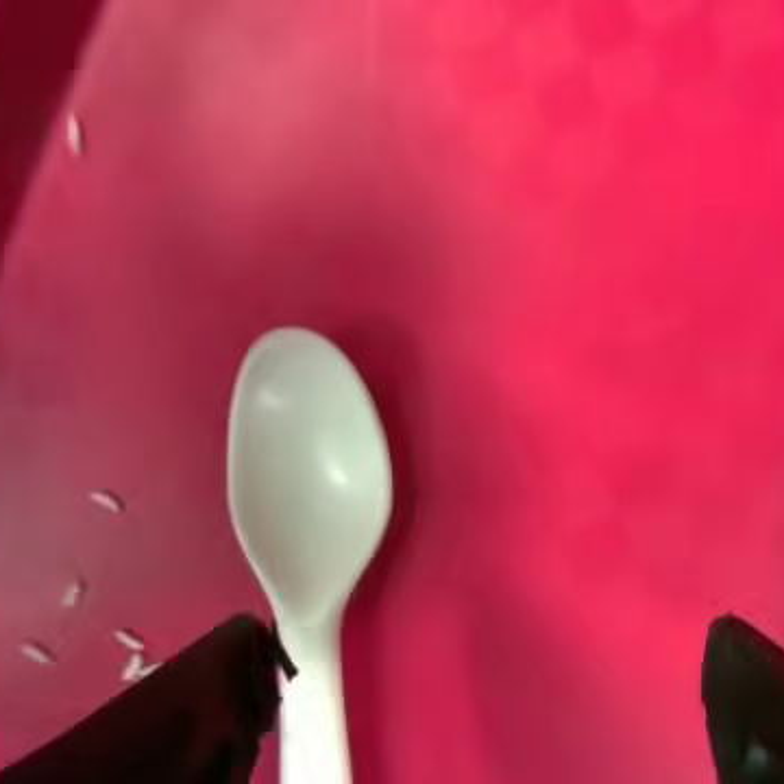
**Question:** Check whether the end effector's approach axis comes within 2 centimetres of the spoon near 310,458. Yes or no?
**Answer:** No

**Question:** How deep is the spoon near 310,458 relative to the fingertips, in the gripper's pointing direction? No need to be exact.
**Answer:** About 5 centimetres

